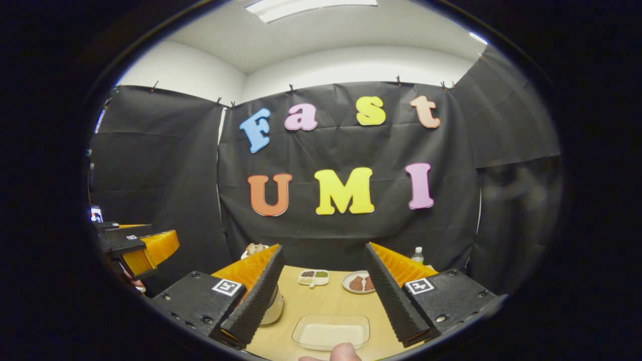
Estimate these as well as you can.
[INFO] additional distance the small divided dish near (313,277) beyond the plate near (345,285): 10 centimetres
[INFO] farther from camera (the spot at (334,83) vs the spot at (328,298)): the spot at (334,83)
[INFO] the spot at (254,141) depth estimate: 104 centimetres
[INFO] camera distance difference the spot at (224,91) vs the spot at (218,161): 36 centimetres
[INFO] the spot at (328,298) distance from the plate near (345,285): 12 centimetres
